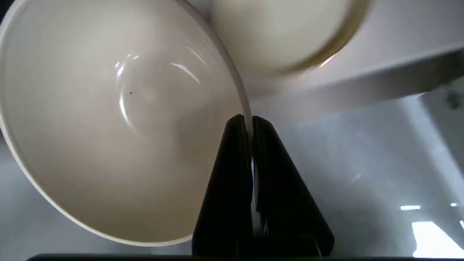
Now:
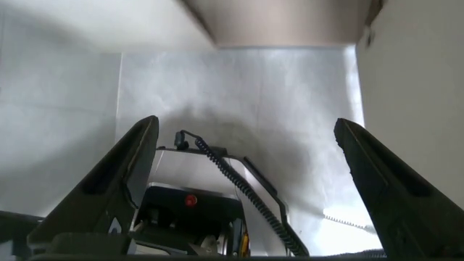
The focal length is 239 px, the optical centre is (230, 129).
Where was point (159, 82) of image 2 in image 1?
hidden
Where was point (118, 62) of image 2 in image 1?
hidden
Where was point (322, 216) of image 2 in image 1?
out of view
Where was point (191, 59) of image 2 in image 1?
hidden
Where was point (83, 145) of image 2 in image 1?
out of view
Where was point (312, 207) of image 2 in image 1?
out of view
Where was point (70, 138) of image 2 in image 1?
out of view
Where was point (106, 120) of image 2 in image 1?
hidden
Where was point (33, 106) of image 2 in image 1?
out of view
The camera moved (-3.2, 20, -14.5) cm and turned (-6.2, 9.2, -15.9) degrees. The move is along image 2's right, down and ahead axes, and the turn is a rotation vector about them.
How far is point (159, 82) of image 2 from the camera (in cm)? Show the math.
Match in image 1: hidden, so can't triangulate
Estimated depth ≈ 86.9 cm
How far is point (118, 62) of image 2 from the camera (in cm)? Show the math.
Match in image 1: hidden, so can't triangulate
Estimated depth ≈ 88.6 cm
